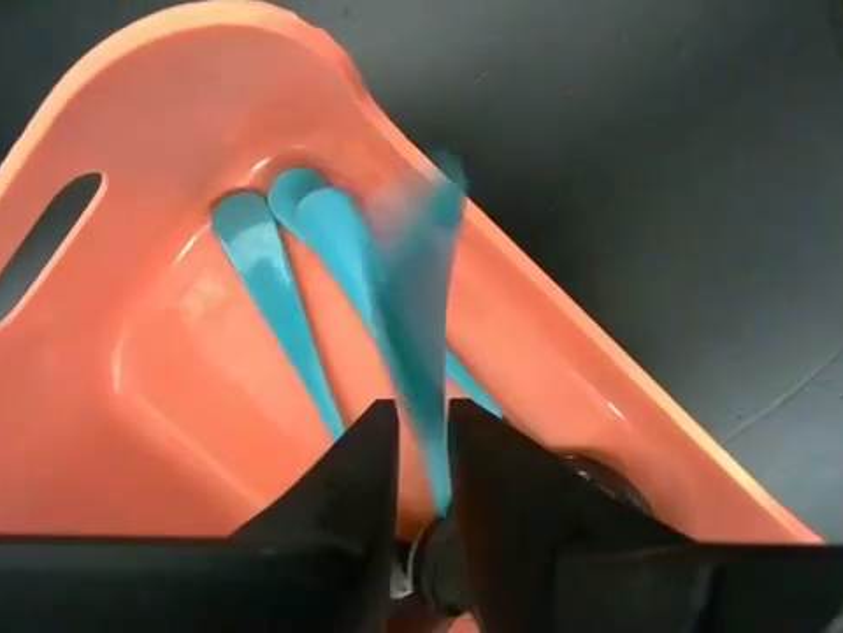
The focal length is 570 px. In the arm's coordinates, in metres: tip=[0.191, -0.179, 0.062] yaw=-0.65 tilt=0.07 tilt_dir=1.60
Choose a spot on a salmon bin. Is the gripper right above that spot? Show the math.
Salmon bin: at (64, 352)
Where the gripper would land: (409, 314)
Gap right in the image ≈ -0.100 m
Gap up in the image ≈ -0.006 m
Image right, in the arm's axes = (cos(yaw), sin(yaw)) = (cos(-0.65), sin(-0.65)) = (0.796, -0.605)
Image up, in the arm's axes = (-sin(yaw), cos(yaw)) = (0.605, 0.796)
Move = gap right × image right + gap up × image up = -0.100 × (0.796, -0.605) + (-0.006) × (0.605, 0.796) = (-0.083, 0.056) m
Goal = tip + move = (0.191, -0.179) + (-0.083, 0.056) = (0.108, -0.123) m
Distance to move = √((-0.083)² + 0.056²) = 0.100 m
Lined up (within 0.02 m)? 0.100 ≥ 0.02, so no
